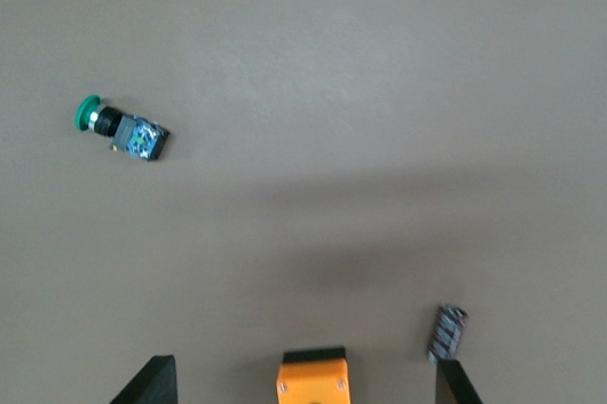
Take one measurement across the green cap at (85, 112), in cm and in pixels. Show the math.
Physical size ≈ 3.5 cm
Edges: (78, 128), (94, 95)
Size in pixels = √((94 − 78)² + (128 − 95)²) = 37 px
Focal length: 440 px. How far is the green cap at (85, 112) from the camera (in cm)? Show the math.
Distance from the camera = focal length × physical size / size in pixels = 440 × 3.5 / 37 = 41.6 cm
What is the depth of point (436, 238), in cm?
48.0
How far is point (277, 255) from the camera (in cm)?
48.1
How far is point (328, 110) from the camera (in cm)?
45.0
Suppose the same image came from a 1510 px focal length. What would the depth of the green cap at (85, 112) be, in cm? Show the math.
Distance from the camera = focal length × physical size / size in pixels = 1510 × 3.5 / 37 = 142.8 cm
